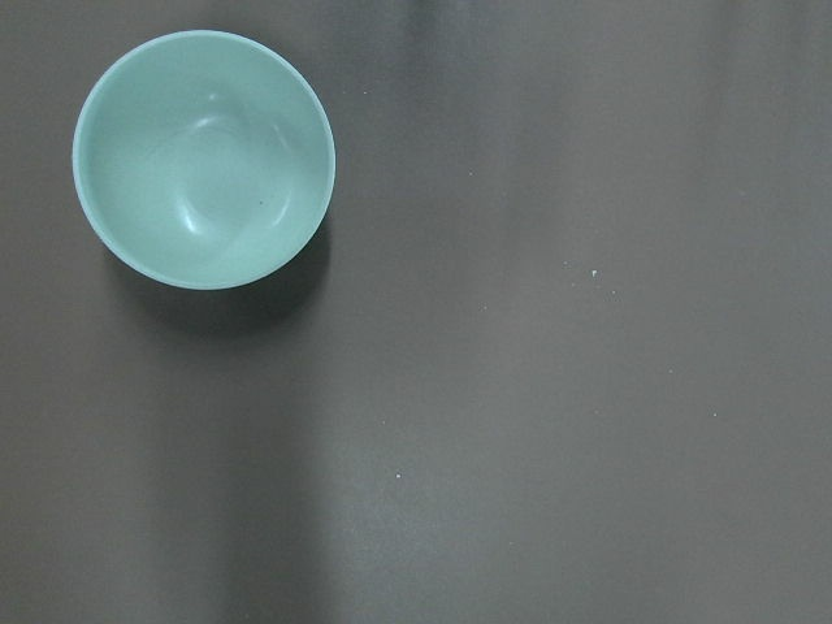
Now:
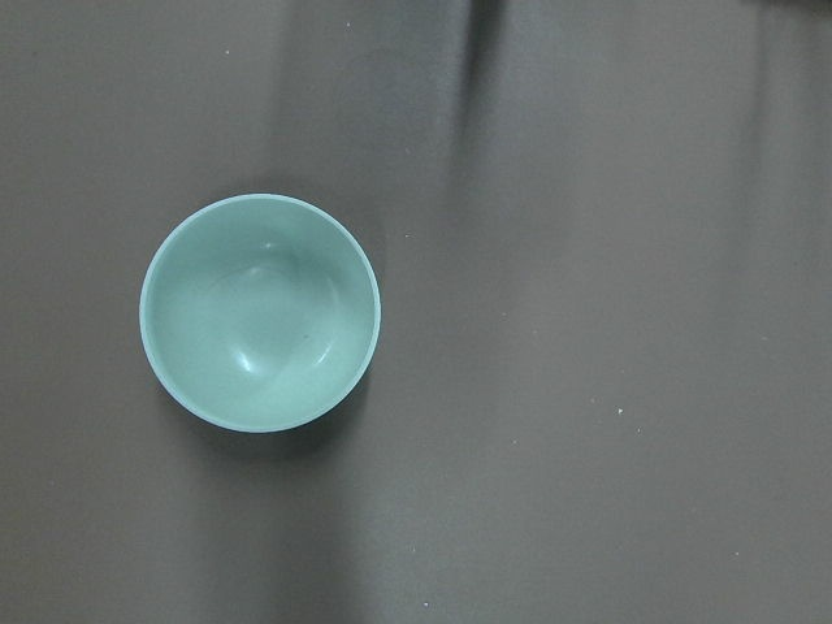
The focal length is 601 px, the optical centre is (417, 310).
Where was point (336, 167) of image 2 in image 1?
[285, 18]
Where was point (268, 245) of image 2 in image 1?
[214, 100]
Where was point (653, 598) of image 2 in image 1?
[629, 464]
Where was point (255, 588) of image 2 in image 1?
[220, 465]
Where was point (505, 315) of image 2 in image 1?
[472, 176]
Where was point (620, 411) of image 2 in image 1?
[595, 273]
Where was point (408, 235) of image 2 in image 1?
[367, 92]
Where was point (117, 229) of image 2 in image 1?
[50, 91]
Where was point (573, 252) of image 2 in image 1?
[544, 108]
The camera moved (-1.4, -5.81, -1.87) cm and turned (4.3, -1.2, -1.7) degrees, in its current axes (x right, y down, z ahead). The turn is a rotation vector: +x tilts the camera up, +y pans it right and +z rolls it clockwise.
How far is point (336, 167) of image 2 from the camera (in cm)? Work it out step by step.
Match in image 1: (285, 18)
Lens distortion: small
Without the rotation = (285, 18) rotated by (-4.3, 1.2, 1.7) degrees = (310, 70)
Parallax in y = 70 − 167 = -97 px
Pixels from centre = 70 − 310 = -240 px
Depth = (focal length × move down − pixels from centre × move ahead) ÷ parallax = (601 × (-5.81) − (-240) × (-1.87)) ÷ (-97) = (-3491.81 − 448.8) ÷ (-97) = -3940.61 ÷ (-97) = 40.6 cm
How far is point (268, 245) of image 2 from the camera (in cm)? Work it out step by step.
Match in image 1: (214, 100)
Lens distortion: small
Without the rotation = (214, 100) rotated by (-4.3, 1.2, 1.7) degrees = (238, 145)
Parallax in y = 145 − 245 = -100 px
Pixels from centre = 145 − 310 = -165 px
Depth = (focal length × move down − pixels from centre × move ahead) ÷ parallax = (601 × (-5.81) − (-165) × (-1.87)) ÷ (-100) = (-3491.81 − 308.55) ÷ (-100) = -3800.36 ÷ (-100) = 38.0 cm
